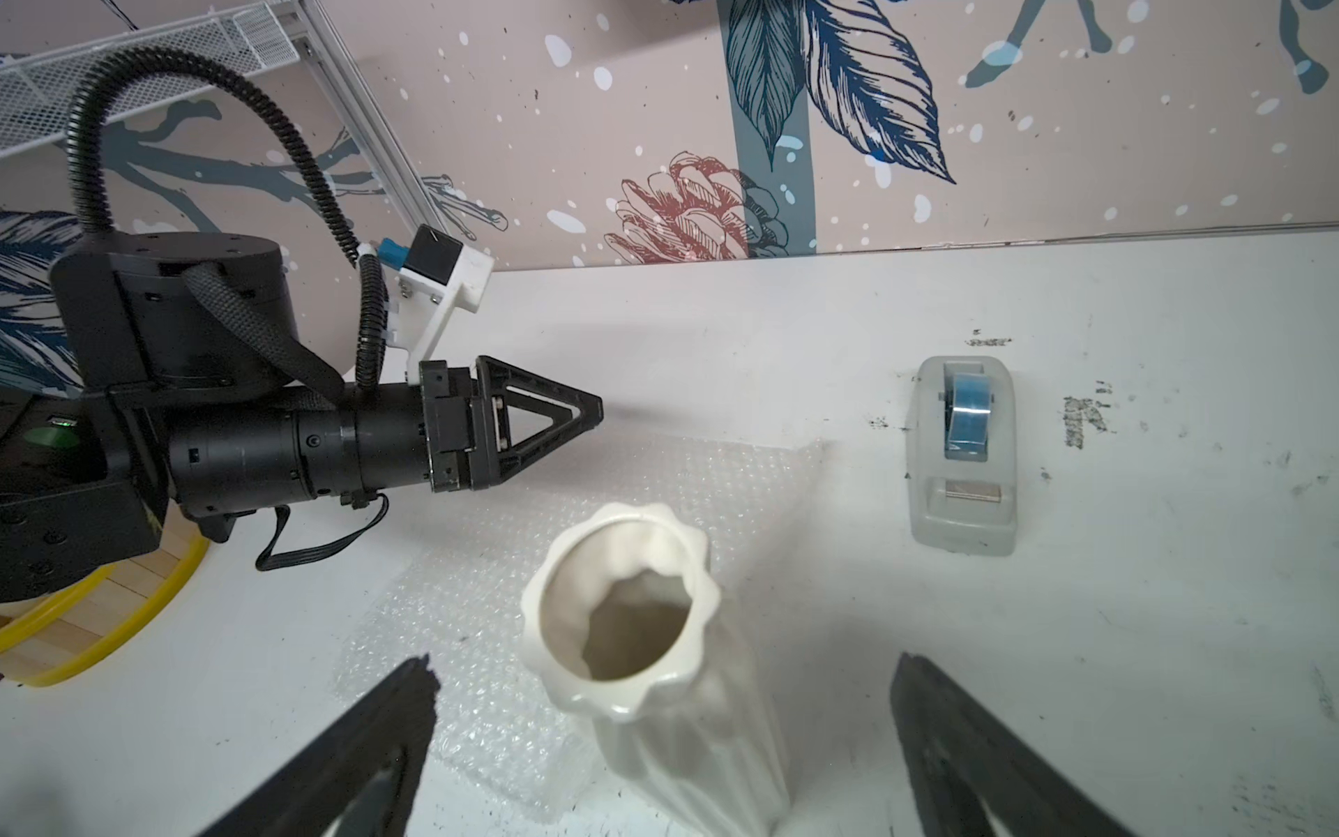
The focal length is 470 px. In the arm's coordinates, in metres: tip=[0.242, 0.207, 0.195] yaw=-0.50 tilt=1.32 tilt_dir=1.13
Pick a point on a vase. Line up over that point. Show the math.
Vase: pixel (674, 724)
Spot straight below the gripper: (691, 722)
Error right in the image: about -0.005 m
Error up in the image: about 0.002 m
Image right, in the arm's axes = (cos(yaw), sin(yaw)) = (cos(-0.50), sin(-0.50)) = (0.878, -0.479)
Image up, in the arm's axes = (-sin(yaw), cos(yaw)) = (0.479, 0.878)
Move = error right * image right + error up * image up = -0.005 * (0.878, -0.479) + 0.002 * (0.479, 0.878) = (-0.003, 0.004) m
New position = tip + move = (0.242, 0.207) + (-0.003, 0.004) = (0.239, 0.211) m
Length of the move = sqrt((-0.003)^2 + 0.004^2) = 0.005 m
Lined up before moving (within 0.02 m)? 0.005 < 0.02, so yes
